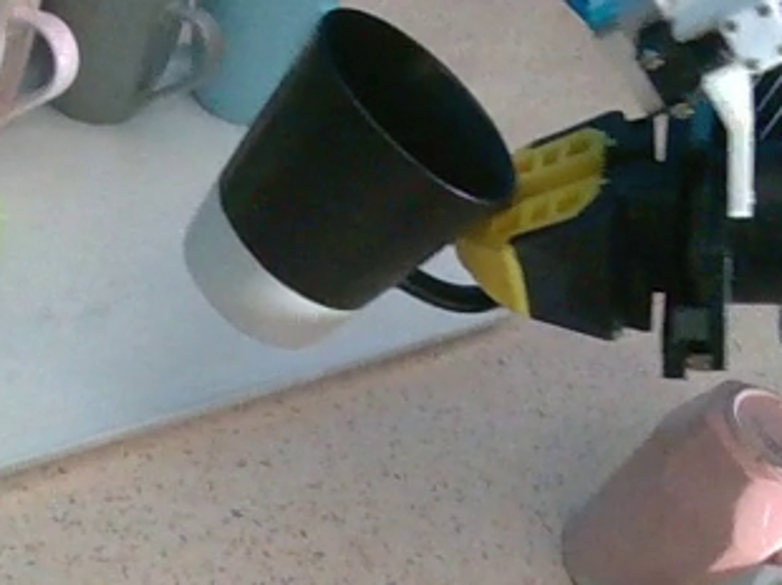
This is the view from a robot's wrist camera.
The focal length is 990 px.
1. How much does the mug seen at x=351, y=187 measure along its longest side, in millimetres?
125
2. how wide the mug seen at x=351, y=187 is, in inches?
2.8
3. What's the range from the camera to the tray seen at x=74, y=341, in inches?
17.3
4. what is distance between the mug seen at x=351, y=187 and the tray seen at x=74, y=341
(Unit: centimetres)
19.0
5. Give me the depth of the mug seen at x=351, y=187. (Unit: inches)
12.3
